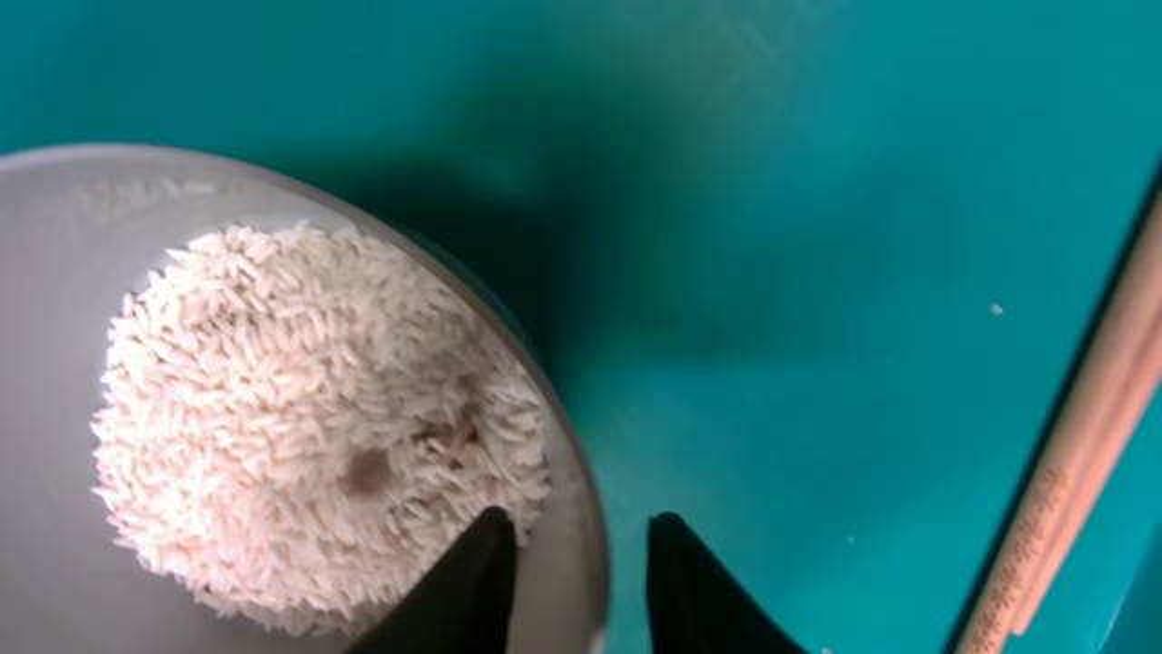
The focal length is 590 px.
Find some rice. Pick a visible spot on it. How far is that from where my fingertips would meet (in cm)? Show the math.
Where the fingertips would meet: pixel (577, 537), depth ≈ 9.5 cm
Rice: pixel (320, 418), depth ≈ 11.6 cm
Forward = object depth - fingertip depth = 11.6 - 9.5 = 2.1 cm
Right of the fingertips ≈ -5.1 cm
Down from the fingertips ≈ -1.6 cm
Total distance = sqrt(forward^2 + right^2 + down^2) = sqrt(2.1^2 + (-5.1)^2 + (-1.6)^2) = 5.7 cm
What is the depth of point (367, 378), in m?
0.115
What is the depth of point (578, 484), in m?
0.119
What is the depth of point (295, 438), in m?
0.116
